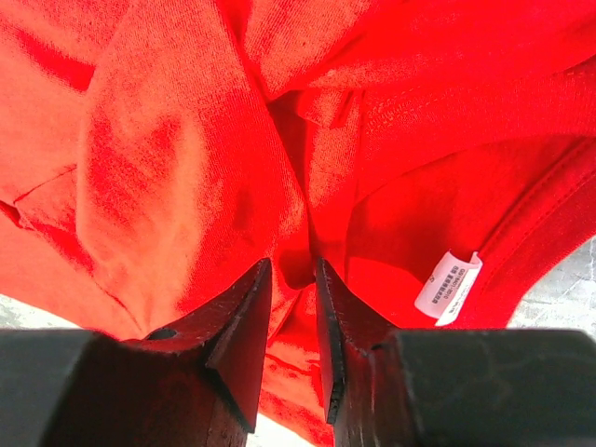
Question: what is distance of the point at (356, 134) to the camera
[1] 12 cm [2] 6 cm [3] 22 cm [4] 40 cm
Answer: [1] 12 cm

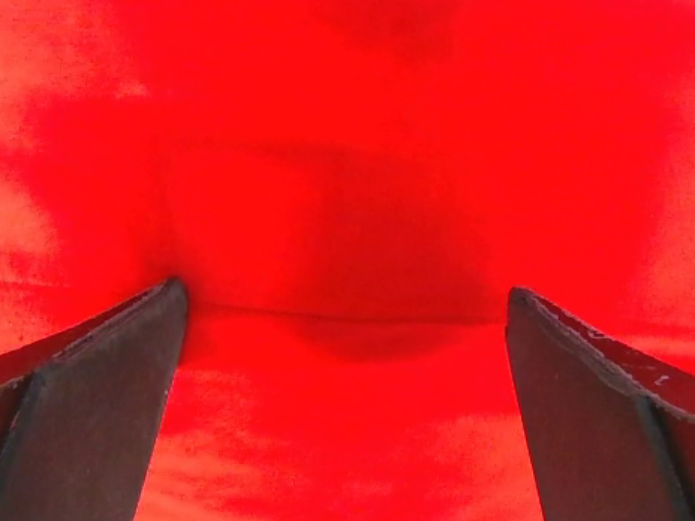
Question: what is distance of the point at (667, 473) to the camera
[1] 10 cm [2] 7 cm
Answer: [2] 7 cm

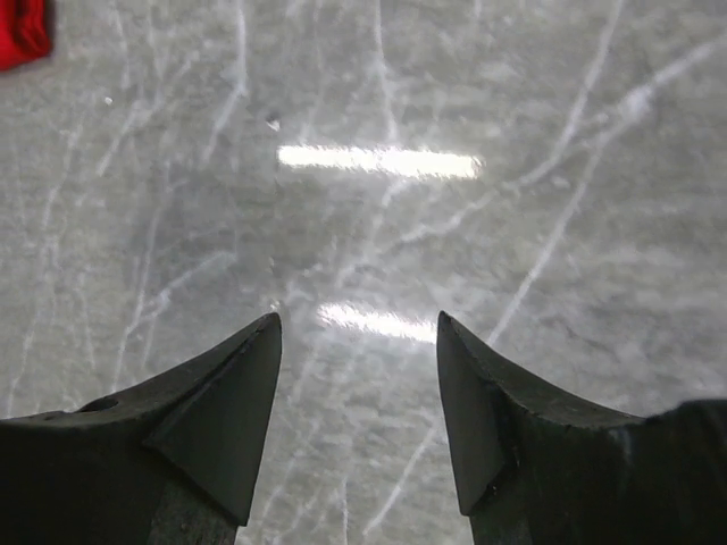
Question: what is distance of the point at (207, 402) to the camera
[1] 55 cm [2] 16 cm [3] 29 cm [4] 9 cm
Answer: [4] 9 cm

